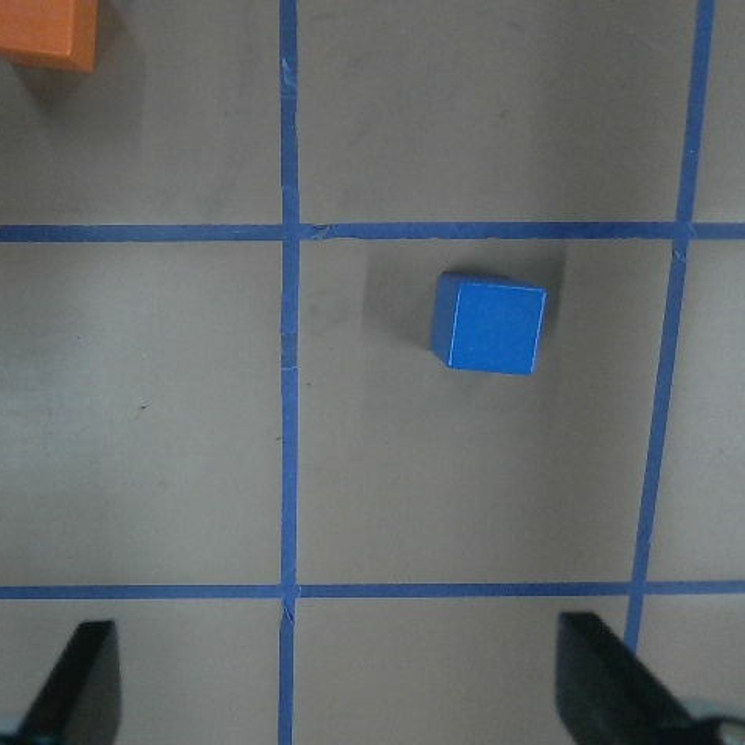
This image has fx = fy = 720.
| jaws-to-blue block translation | Right 10.3 cm, up 6.1 cm, forward 24.8 cm. |
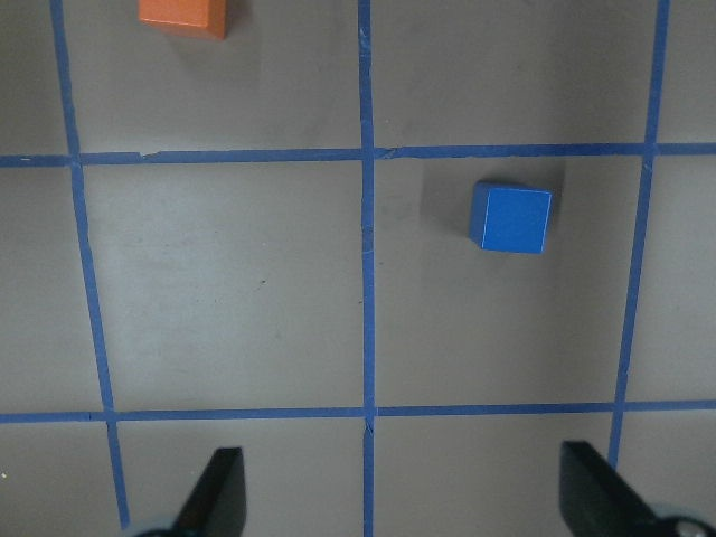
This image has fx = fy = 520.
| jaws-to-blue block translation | Right 10.3 cm, up 7.3 cm, forward 25.0 cm. |
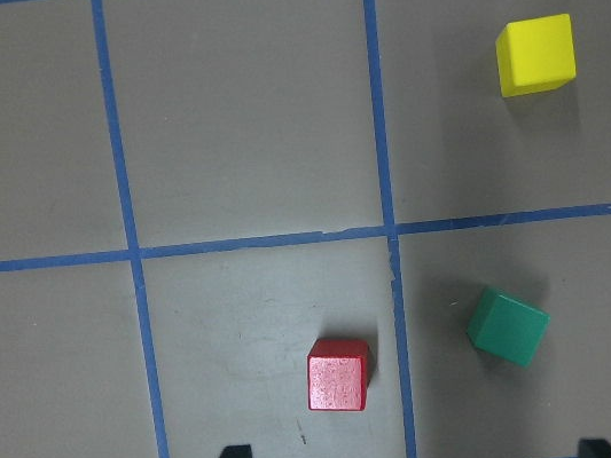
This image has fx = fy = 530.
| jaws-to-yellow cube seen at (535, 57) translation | Right 11.6 cm, up 18.8 cm, forward 28.1 cm. |
